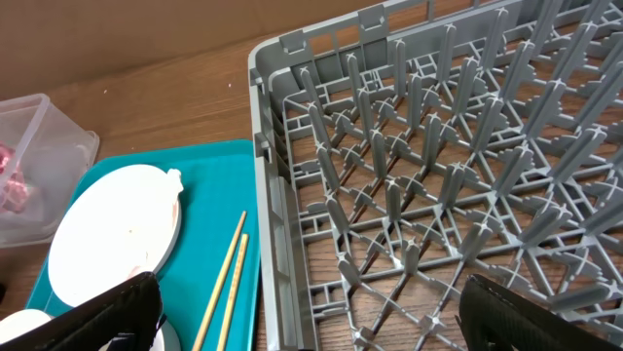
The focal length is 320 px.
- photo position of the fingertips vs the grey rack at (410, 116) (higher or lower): lower
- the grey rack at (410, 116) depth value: 14 inches
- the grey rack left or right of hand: right
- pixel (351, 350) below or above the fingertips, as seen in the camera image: below
